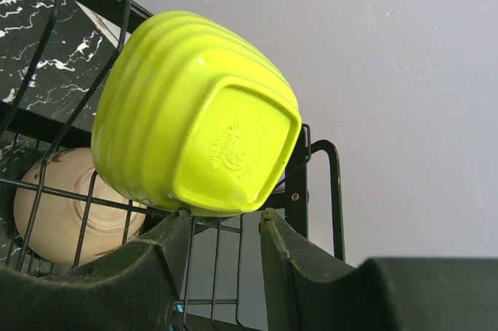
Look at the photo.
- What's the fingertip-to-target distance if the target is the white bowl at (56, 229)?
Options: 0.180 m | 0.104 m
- 0.180 m
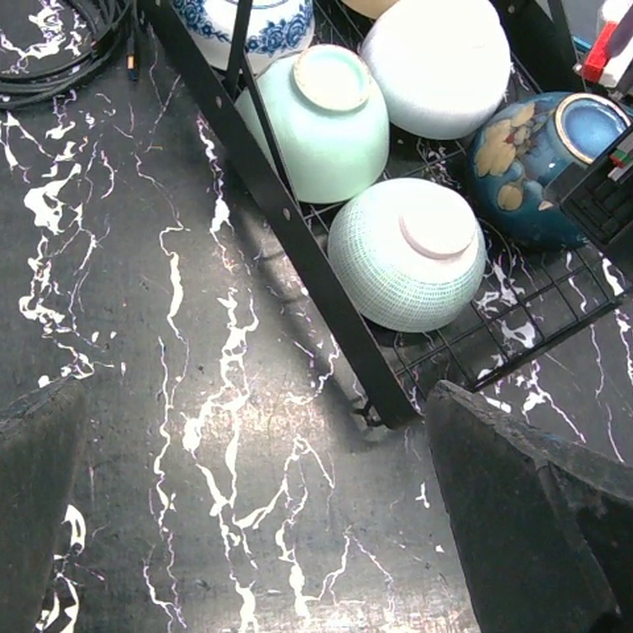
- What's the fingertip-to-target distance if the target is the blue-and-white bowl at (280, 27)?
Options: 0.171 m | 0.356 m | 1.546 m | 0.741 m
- 0.356 m
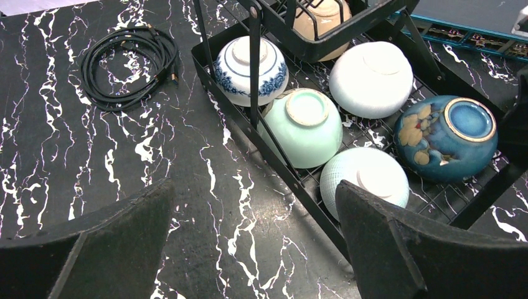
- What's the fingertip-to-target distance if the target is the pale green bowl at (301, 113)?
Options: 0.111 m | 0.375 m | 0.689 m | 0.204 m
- 0.204 m
